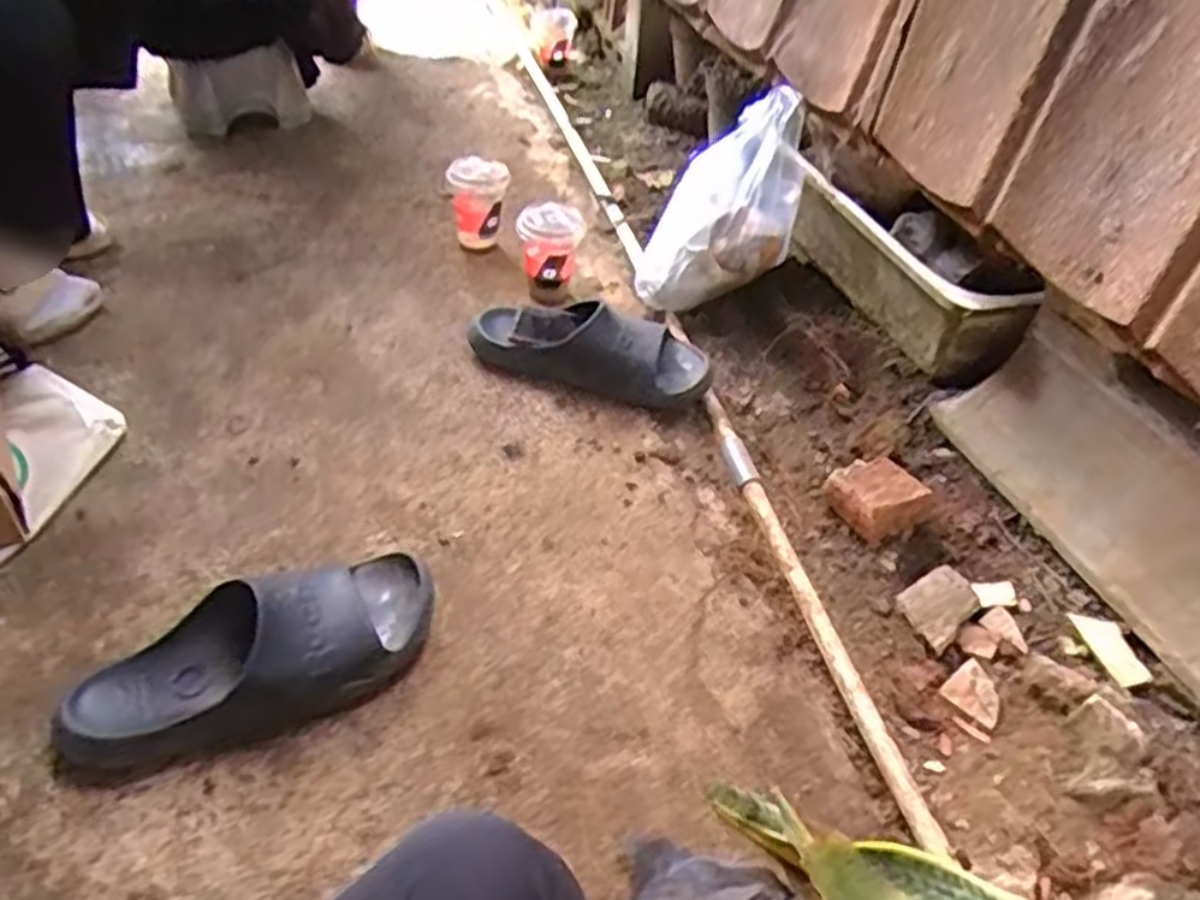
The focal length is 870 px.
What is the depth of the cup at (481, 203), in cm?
126.6
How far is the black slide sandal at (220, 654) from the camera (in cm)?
73.4
